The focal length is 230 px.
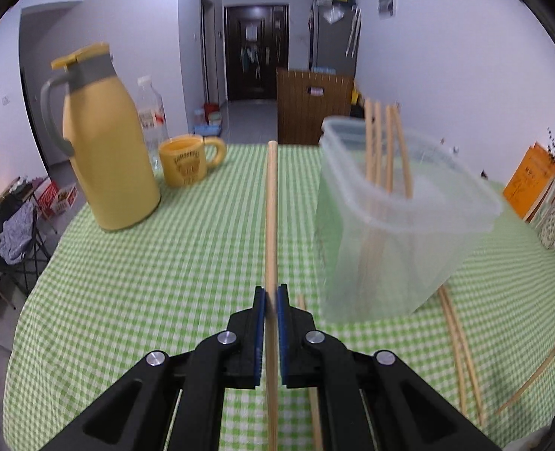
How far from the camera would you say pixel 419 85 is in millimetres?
1180

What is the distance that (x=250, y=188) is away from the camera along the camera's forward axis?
43.8 centimetres

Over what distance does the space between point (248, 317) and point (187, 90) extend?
2.833 meters

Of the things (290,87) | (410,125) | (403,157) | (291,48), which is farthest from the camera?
(291,48)

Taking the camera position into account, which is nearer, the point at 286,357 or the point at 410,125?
the point at 286,357

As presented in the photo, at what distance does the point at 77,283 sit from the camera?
0.825 feet

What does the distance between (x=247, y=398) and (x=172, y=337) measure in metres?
0.107

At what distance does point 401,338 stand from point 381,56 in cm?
239.1

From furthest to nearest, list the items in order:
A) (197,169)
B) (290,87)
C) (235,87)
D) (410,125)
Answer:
(235,87)
(410,125)
(290,87)
(197,169)

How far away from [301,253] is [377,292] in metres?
0.143

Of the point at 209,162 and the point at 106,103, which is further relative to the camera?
the point at 209,162

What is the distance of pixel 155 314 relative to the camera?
23.7 cm

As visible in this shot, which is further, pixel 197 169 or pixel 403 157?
pixel 197 169

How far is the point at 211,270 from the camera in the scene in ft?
0.959

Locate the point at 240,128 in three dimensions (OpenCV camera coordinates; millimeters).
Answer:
(-479, -1301, 2861)

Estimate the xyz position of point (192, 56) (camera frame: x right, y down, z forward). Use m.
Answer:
(-1.006, -2.084, 2.129)

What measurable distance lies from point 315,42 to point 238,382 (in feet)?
10.054

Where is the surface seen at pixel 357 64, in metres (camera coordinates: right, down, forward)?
(0.996, -1.998, 2.228)

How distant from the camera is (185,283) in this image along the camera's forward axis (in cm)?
27.4

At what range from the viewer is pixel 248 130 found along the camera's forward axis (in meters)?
2.775

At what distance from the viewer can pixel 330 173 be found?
18.8 cm

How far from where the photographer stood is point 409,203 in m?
0.119

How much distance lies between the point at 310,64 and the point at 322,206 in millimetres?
2960
